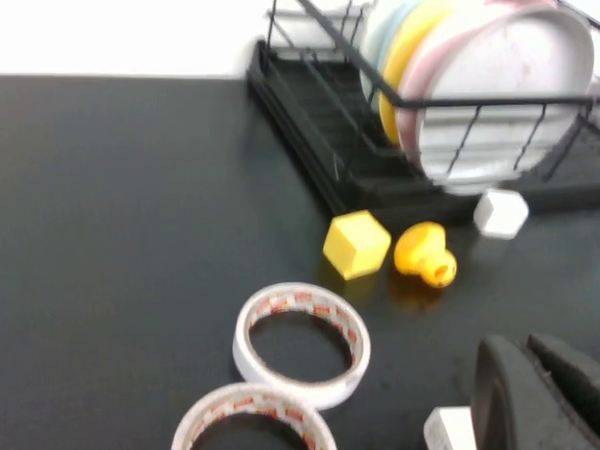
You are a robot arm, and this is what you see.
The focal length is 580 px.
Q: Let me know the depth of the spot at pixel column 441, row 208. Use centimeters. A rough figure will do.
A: Looks like 56cm.
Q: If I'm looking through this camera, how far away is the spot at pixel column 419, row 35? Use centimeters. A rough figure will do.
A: Approximately 52cm.
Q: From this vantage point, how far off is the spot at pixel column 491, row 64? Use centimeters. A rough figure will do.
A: I'd estimate 53cm.
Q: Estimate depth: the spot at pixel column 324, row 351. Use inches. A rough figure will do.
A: Approximately 16in.
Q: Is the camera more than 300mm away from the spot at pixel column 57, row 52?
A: Yep.
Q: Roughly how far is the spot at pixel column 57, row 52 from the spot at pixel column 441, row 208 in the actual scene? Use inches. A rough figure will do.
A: Somewhere around 17in.
